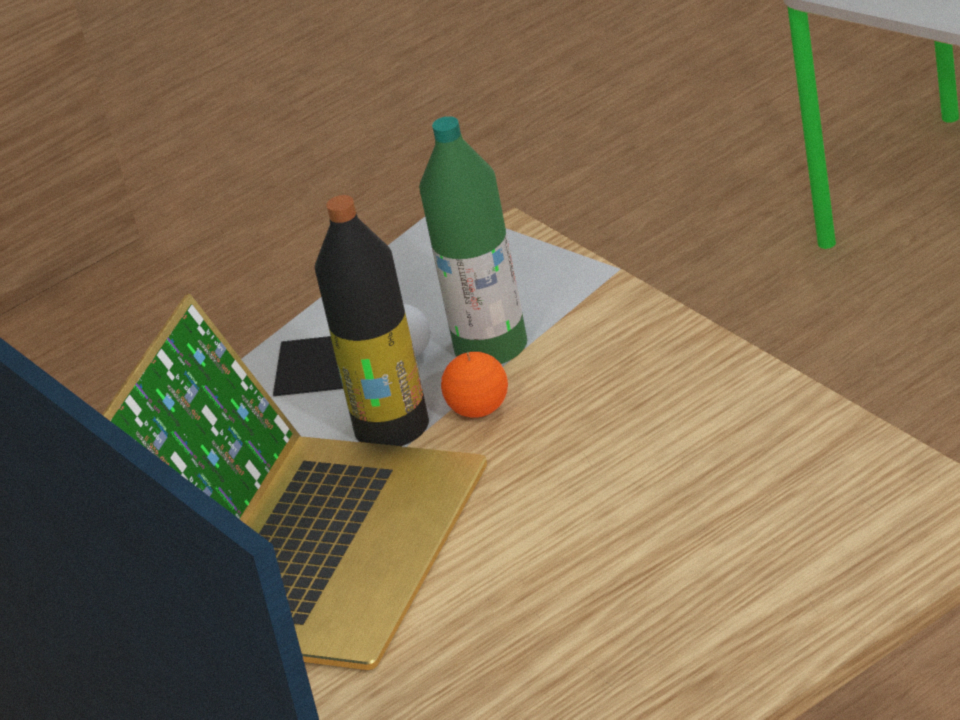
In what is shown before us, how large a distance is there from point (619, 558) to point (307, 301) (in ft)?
5.659

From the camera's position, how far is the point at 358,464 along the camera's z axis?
3.652m

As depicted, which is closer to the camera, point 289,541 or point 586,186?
point 289,541

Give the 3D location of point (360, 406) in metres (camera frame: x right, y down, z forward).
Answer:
(-0.135, 0.053, 3.658)

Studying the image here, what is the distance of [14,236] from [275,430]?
1.600 meters

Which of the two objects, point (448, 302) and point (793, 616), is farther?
point (448, 302)

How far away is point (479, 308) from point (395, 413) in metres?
0.169

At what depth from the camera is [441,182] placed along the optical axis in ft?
11.959

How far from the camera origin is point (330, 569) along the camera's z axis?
11.512 feet

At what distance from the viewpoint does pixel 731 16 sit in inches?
220.02

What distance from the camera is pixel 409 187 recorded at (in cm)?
532.4

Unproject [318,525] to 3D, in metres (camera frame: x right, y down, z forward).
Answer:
(-0.178, 0.183, 3.574)

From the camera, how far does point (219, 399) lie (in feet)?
11.892

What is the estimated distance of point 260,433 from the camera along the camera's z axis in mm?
3662

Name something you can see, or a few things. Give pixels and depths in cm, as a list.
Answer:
- bottle (471, 248): 368.2 cm

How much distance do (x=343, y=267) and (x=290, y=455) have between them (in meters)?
0.261

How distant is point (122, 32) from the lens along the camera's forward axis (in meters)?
5.902

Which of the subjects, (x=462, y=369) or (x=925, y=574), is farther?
(x=462, y=369)
